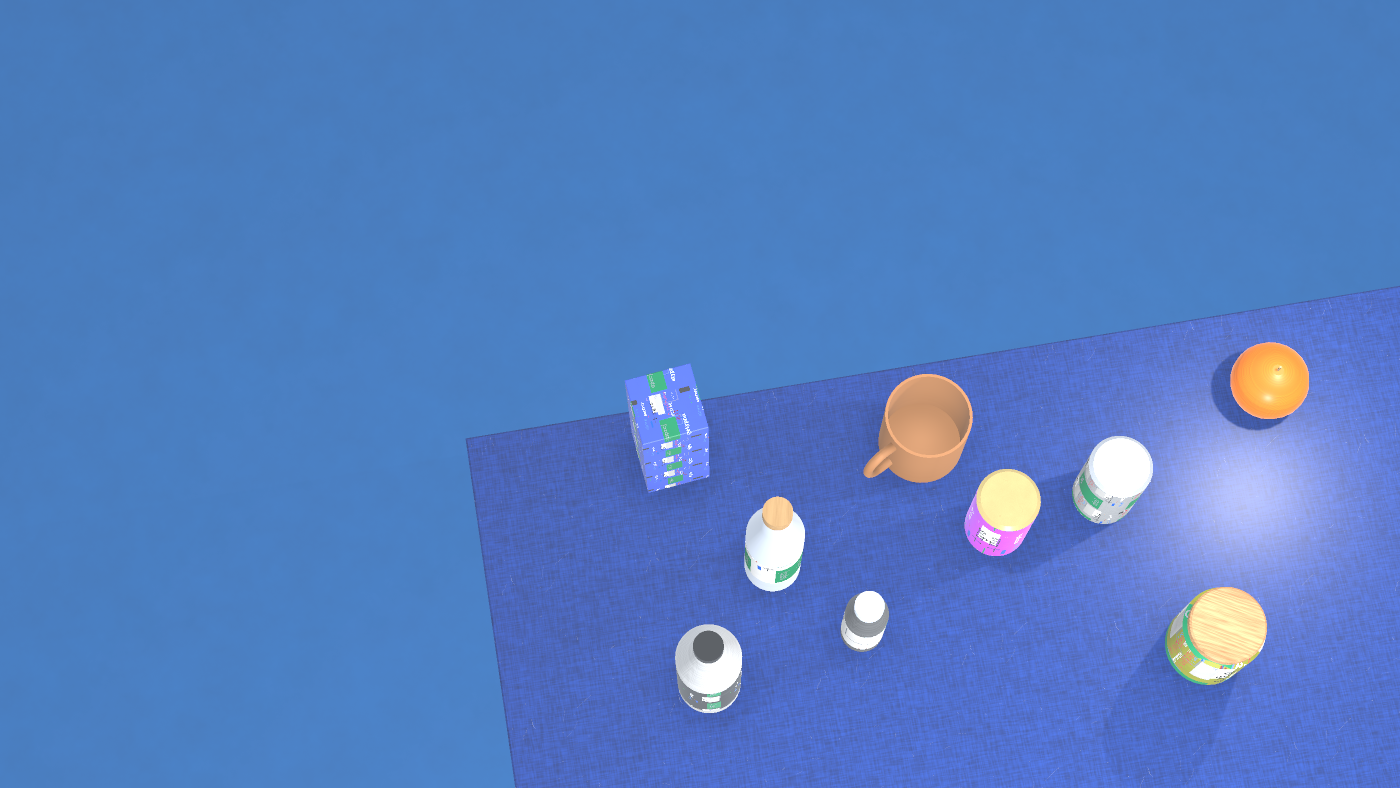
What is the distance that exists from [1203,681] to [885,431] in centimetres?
42.1

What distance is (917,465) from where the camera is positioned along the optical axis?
2330mm

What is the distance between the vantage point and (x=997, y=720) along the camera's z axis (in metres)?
2.32

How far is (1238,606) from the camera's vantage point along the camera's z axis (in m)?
2.23

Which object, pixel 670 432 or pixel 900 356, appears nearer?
pixel 670 432

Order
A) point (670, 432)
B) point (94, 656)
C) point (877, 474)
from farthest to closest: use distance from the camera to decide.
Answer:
point (94, 656)
point (877, 474)
point (670, 432)

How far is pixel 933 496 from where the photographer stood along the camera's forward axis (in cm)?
239.0

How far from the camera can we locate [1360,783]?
2.30m

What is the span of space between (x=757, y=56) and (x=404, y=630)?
1069 mm

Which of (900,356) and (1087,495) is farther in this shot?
(900,356)

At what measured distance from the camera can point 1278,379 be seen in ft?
7.70

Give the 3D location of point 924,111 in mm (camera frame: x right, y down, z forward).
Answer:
(356, -448, 3508)

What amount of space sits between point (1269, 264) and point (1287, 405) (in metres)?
1.12

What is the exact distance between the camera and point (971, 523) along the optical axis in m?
2.32

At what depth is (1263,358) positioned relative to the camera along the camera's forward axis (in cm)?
235.6

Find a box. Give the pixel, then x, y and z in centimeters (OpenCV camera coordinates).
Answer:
(668, 427), at (-3.2, 3.4, 221.5)

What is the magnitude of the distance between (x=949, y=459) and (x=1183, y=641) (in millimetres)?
303

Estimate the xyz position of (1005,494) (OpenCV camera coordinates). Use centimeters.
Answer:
(31.3, 10.3, 226.4)
